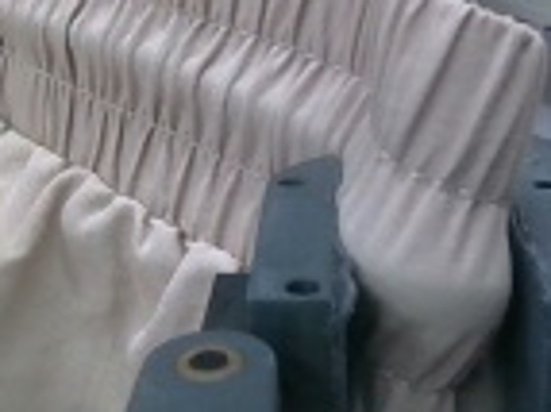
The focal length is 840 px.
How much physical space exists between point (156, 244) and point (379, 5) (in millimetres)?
59

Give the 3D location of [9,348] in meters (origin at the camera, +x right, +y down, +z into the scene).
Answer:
(-0.041, 0.022, 0.134)

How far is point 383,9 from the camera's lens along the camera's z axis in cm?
9.9

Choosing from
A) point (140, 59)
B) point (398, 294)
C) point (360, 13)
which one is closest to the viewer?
point (398, 294)

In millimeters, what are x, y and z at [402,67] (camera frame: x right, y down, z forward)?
(14, -15, 88)

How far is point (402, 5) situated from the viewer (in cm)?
9.0

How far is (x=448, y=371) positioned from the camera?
8.9 cm

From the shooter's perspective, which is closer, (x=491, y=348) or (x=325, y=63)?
(x=491, y=348)

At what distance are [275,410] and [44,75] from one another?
11.2 cm

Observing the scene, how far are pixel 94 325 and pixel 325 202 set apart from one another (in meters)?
0.060

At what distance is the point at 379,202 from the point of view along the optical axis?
8.9 cm

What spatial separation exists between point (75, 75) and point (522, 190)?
0.291ft

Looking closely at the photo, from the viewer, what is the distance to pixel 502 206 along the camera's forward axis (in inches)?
3.46

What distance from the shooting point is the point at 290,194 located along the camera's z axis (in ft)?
0.313

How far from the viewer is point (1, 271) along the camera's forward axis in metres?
0.135

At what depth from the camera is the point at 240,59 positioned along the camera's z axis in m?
0.129

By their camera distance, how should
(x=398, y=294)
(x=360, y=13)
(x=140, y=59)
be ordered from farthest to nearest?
1. (x=140, y=59)
2. (x=360, y=13)
3. (x=398, y=294)

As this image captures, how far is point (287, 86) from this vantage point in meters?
0.124

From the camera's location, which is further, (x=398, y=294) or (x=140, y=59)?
(x=140, y=59)

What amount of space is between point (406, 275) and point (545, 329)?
0.015 meters

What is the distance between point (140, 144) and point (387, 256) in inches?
2.77

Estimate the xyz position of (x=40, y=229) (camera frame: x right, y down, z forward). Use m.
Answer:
(-0.039, 0.004, 0.143)

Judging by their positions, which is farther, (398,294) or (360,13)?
(360,13)
